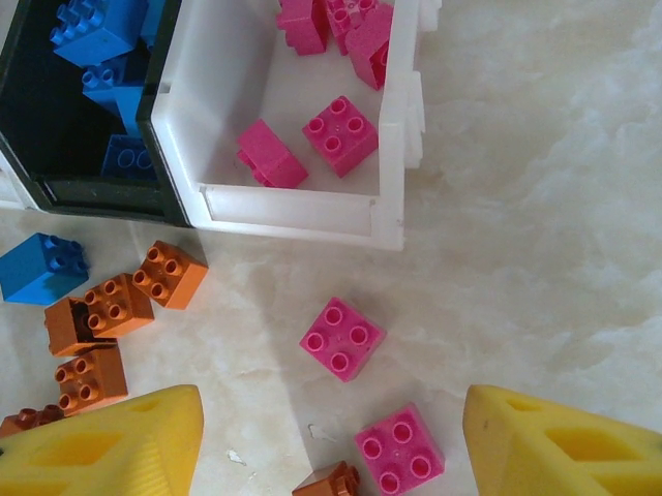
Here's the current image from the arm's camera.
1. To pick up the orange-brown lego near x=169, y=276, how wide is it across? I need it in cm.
3.5
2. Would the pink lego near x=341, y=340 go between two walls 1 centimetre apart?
no
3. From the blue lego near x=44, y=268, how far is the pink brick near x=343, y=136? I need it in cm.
20.6
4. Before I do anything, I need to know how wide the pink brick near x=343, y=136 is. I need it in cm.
3.1
